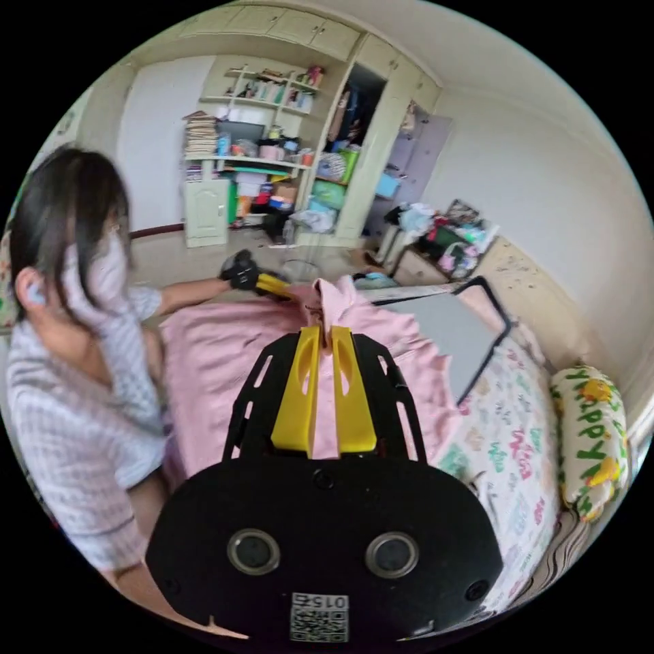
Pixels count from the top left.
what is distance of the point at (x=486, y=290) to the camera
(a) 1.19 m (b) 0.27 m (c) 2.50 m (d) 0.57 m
a
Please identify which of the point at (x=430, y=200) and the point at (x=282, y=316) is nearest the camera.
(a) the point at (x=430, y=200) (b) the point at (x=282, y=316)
b
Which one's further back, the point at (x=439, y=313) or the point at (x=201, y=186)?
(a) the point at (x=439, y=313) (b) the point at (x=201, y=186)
b
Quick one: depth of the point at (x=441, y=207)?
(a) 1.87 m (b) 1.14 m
a
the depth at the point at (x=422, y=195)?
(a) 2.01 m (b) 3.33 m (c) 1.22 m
a
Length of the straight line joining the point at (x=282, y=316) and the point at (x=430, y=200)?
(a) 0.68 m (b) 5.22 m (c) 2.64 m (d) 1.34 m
c
